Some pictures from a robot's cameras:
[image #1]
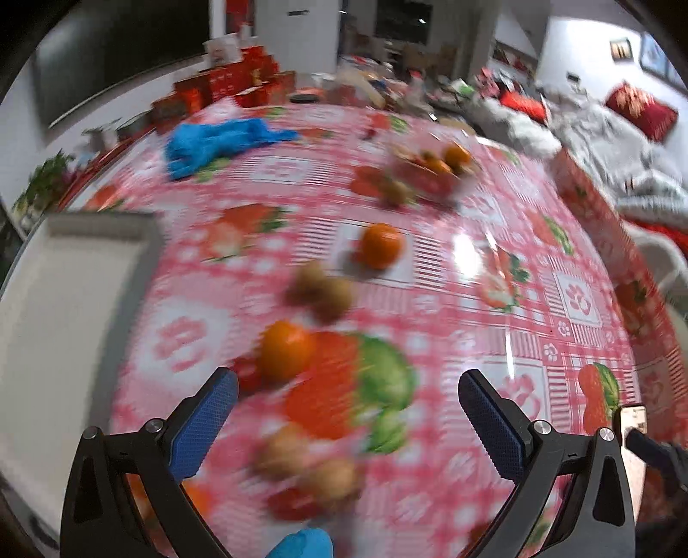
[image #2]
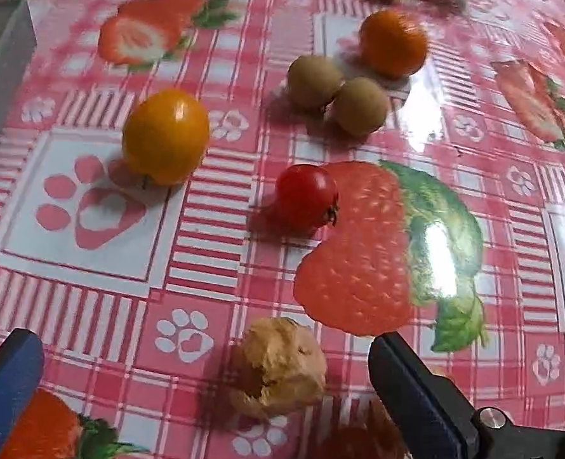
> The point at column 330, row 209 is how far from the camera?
14.0 cm
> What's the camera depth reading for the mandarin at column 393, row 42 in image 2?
18.1 cm
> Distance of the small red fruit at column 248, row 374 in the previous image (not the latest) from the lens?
16.0 cm
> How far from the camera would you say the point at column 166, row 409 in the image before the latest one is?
13.7 cm
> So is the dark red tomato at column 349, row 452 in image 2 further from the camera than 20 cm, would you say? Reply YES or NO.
NO
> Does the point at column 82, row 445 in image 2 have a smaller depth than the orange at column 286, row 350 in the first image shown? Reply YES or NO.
YES
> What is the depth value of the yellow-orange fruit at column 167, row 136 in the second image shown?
12.9 cm
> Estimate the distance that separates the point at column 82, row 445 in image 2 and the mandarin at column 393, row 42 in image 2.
22.2 cm
